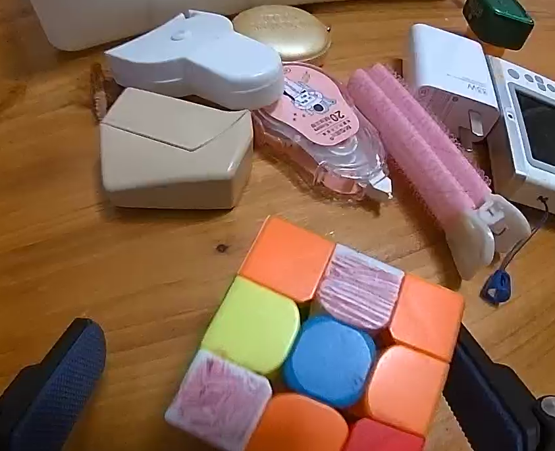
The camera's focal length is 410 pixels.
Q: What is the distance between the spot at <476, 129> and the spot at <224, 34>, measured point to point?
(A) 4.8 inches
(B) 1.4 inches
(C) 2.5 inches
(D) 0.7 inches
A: A
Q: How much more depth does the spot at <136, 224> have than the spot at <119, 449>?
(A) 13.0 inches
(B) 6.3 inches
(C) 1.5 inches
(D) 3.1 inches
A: C
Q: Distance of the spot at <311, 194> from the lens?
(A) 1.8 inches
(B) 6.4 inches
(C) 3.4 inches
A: B
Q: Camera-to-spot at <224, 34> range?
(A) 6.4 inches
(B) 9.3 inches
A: A
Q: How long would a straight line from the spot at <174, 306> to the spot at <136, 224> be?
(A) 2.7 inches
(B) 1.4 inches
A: B
